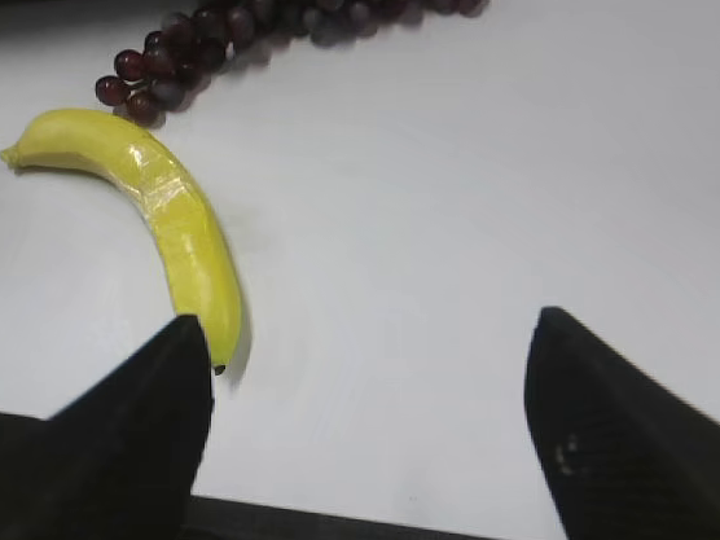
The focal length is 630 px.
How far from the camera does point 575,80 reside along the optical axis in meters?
0.38

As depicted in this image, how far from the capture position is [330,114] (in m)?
0.37

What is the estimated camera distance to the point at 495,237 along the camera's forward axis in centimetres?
34.3

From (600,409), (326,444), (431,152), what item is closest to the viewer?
(600,409)

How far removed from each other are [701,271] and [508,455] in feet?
0.47

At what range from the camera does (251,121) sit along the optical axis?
0.37m

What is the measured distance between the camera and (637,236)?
343mm

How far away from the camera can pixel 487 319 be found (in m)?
0.33

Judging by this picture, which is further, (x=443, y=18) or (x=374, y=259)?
(x=443, y=18)

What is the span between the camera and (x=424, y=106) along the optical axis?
0.38 meters

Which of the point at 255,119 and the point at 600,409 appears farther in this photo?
the point at 255,119

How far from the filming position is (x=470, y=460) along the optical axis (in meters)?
0.30

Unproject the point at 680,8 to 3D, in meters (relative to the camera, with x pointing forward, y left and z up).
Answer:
(0.403, -0.209, 0.171)

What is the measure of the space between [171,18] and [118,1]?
8.2 centimetres

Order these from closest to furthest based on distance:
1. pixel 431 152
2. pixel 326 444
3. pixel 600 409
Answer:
pixel 600 409
pixel 326 444
pixel 431 152

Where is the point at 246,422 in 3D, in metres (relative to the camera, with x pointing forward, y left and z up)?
(0.309, 0.054, -0.072)

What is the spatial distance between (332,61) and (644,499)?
351 millimetres

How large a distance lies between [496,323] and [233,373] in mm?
134

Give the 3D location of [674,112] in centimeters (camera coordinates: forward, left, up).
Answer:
(37.3, -18.8, 9.5)

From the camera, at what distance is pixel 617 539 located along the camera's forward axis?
0.09 metres

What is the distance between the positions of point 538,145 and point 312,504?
8.98 inches

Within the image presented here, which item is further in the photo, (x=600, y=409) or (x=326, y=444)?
(x=326, y=444)

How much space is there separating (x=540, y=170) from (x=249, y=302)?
17.9 cm
